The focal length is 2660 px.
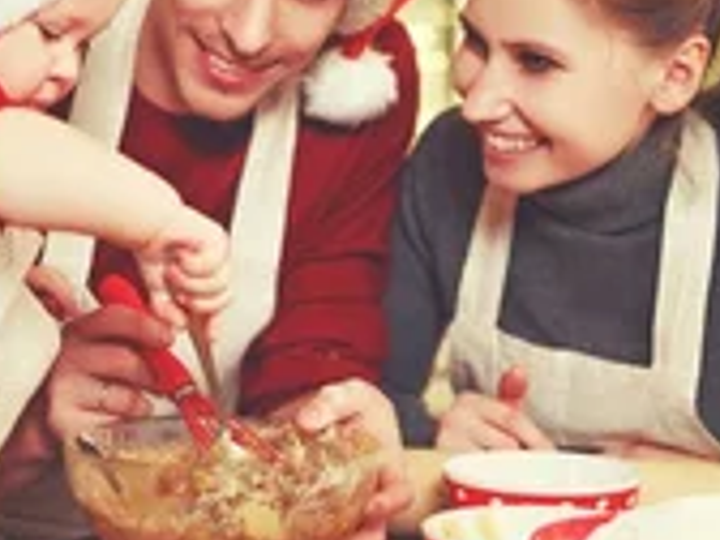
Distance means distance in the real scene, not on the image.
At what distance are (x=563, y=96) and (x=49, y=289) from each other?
0.40 m

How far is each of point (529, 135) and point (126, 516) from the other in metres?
0.56

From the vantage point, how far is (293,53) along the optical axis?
2000mm

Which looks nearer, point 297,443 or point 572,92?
point 297,443

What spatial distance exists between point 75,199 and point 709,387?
0.73 meters

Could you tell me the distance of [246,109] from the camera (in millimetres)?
2051

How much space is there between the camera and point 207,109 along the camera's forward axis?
203 cm

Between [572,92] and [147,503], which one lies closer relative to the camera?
[147,503]

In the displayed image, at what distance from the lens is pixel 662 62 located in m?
1.98

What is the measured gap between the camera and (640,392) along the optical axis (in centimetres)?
201

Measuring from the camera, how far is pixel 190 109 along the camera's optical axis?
2066mm

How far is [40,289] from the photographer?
1.81 metres

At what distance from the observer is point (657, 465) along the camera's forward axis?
182cm

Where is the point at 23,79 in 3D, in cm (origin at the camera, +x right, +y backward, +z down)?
(-22, -171, -12)

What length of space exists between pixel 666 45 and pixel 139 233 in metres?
0.64

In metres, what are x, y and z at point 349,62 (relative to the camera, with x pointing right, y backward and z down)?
(-0.01, -2.11, -0.16)

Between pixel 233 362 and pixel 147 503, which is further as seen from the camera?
pixel 233 362

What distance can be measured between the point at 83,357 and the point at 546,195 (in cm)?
39

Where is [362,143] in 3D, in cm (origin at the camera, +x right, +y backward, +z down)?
(0, -213, -10)

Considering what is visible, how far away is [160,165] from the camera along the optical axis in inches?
82.2

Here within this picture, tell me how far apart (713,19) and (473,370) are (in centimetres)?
32
